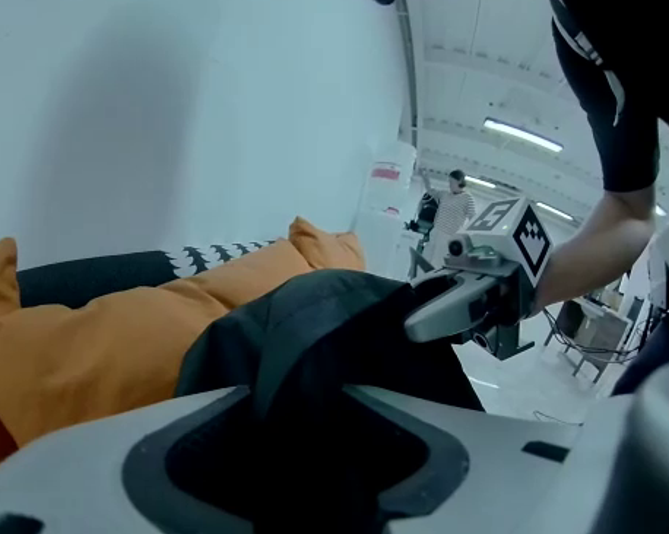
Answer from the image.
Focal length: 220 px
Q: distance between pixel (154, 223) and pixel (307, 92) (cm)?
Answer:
62.5 cm
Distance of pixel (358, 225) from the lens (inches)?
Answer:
55.7 in
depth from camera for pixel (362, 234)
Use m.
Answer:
1.411 m
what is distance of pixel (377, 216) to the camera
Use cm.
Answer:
136.8 cm
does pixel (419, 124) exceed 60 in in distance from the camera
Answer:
yes
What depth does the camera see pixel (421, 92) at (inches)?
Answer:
99.9 in
